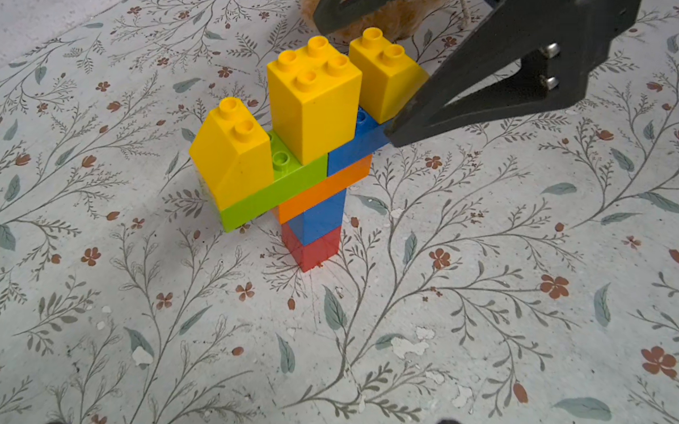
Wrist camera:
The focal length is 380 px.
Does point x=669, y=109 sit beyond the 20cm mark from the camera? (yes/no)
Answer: Yes
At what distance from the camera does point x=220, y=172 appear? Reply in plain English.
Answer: Somewhere near 15.1cm.
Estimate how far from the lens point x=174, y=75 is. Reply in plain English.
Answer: Close to 39.7cm.
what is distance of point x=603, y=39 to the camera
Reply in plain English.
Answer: About 15.9cm.
